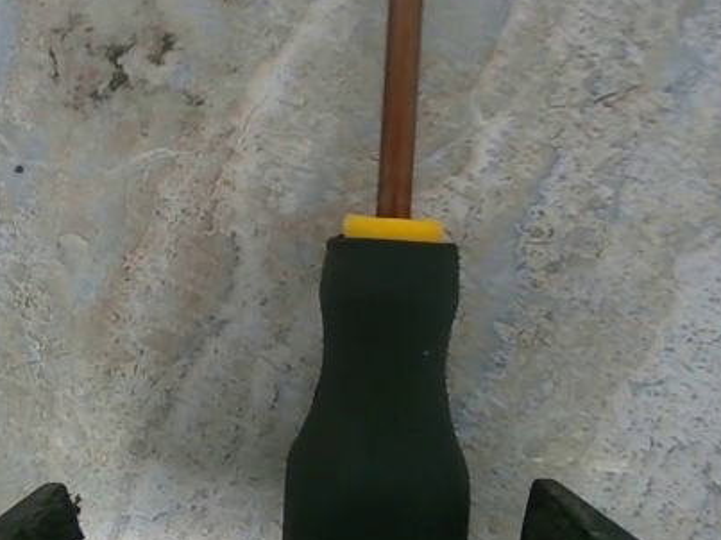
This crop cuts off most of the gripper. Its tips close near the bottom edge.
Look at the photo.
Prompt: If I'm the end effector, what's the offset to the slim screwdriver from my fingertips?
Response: 0.01 metres to the right, 0.01 metres up and 0.00 metres back, gripper frame.

